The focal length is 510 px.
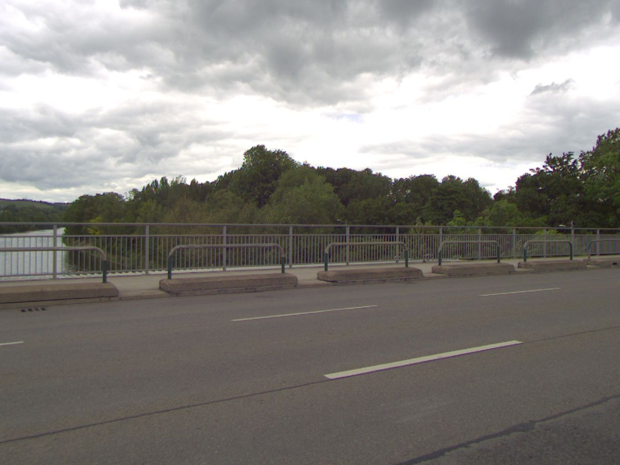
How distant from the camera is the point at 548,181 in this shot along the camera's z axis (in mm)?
69397

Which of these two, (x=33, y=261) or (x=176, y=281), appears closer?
(x=176, y=281)

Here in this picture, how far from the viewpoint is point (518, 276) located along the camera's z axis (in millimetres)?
14167

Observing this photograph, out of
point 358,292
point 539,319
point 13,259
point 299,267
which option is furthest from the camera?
point 299,267

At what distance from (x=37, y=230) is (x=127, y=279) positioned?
2.51m

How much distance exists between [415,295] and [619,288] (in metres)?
5.15

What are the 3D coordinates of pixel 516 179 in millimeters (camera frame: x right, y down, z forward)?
(27592, -6893, 71457)

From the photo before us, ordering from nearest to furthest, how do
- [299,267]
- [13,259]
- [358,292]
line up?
[358,292] → [13,259] → [299,267]

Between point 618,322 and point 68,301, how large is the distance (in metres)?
8.67

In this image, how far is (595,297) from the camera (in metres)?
10.00

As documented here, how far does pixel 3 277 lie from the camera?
10.5 metres

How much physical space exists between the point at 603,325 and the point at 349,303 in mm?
3642

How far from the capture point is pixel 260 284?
11.6 m

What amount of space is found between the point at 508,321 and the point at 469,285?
4427 millimetres

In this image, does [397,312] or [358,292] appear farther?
[358,292]

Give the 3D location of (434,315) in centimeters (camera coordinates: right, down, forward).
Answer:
(184, 119, 787)

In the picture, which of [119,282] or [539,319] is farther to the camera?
[119,282]

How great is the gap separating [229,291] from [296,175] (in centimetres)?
6797

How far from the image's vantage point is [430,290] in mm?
10828

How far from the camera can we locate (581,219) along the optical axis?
65.2m

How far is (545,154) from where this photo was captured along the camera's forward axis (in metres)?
72.1

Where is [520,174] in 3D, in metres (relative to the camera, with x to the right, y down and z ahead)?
(27.87, -7.52, 70.70)

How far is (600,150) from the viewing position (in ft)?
215
